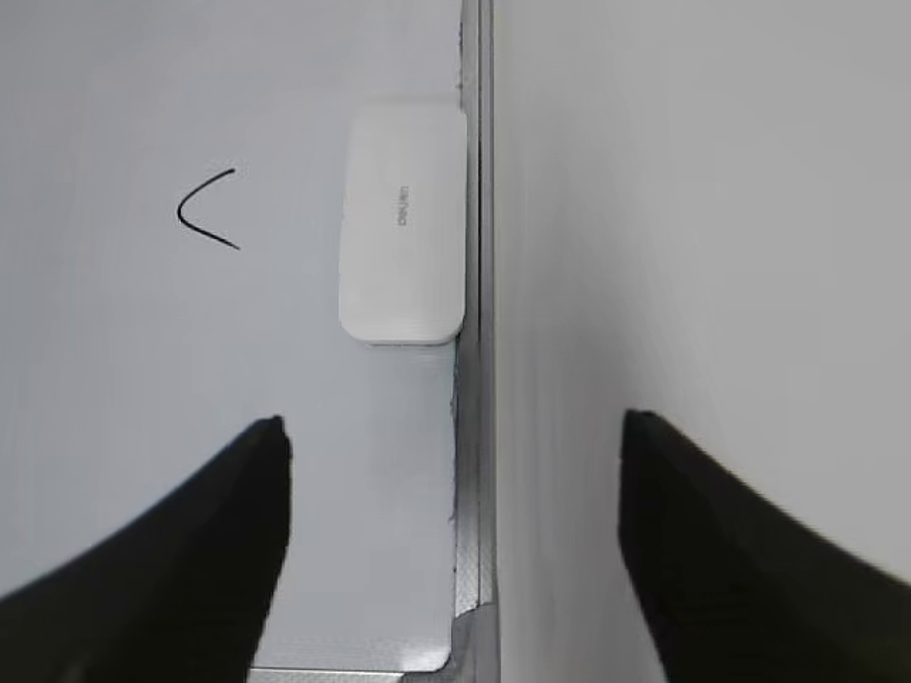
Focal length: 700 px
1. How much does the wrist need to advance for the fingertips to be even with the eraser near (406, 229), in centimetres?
23.9
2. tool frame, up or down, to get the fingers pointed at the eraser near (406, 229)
down
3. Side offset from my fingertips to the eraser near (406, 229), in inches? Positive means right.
-0.7
